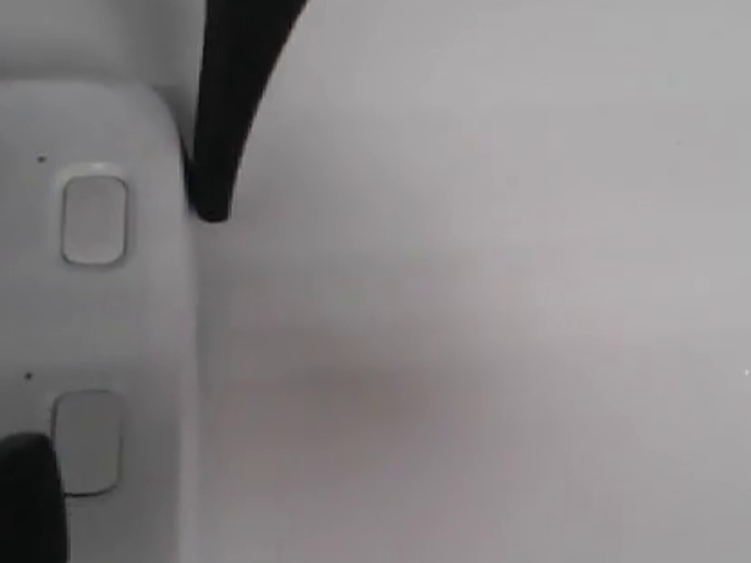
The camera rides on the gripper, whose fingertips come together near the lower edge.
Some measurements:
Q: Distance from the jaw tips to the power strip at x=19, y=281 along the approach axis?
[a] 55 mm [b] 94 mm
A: a
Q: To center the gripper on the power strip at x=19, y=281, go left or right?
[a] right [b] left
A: b
